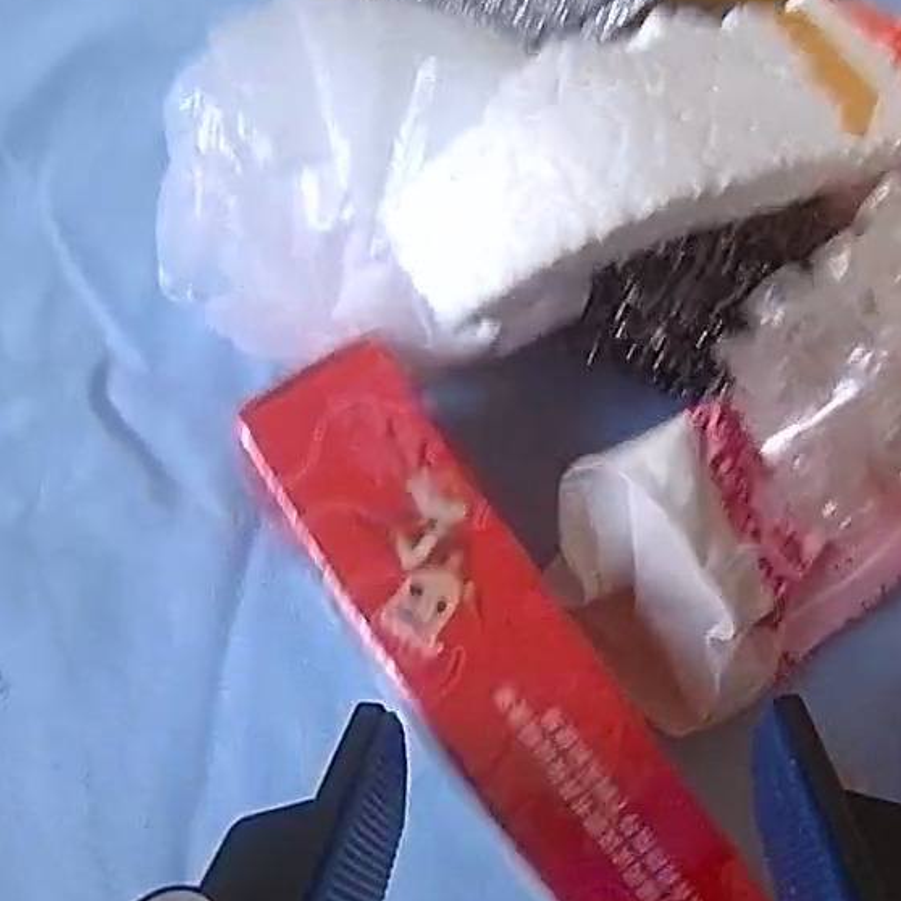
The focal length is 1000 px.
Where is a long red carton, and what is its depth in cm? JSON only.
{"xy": [435, 580], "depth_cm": 11.9}
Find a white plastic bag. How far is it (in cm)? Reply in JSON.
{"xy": [318, 99], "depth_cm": 11.2}
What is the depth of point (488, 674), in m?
0.118
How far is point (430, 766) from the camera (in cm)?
15.4
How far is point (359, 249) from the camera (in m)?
0.113
